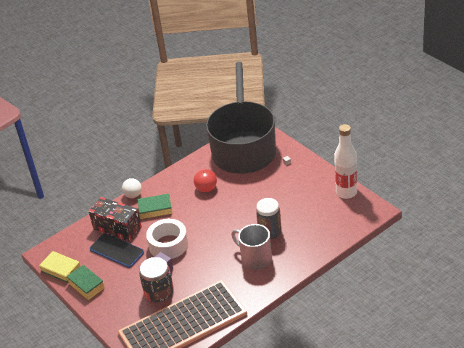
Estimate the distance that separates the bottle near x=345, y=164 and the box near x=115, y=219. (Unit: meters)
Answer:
around 0.64 m
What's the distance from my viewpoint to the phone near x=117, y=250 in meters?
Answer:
around 2.63 m
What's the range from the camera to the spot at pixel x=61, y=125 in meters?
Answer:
around 4.53 m
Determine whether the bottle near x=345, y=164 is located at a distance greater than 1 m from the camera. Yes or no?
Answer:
yes
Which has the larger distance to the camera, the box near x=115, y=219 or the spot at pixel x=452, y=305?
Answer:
the spot at pixel x=452, y=305
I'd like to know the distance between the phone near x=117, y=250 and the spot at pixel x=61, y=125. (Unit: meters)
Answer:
around 2.01 m
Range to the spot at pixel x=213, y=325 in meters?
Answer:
around 2.39 m
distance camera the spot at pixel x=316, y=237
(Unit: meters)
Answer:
around 2.60 m
